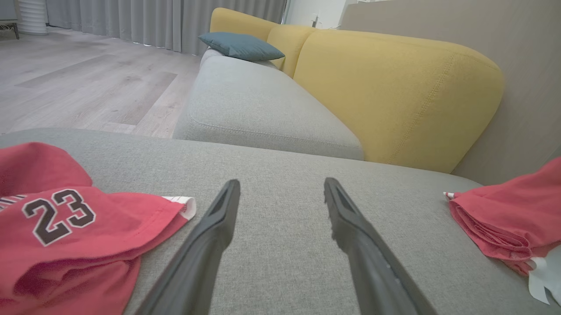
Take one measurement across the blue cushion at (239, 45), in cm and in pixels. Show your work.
Actual size ≈ 67.1 cm
Endpoints: (198, 36), (285, 56)
Size in the image = √((285 − 198)² + (56 − 36)²) = 89 px
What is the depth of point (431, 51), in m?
0.58
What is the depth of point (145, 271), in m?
0.16
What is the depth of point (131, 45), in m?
2.64
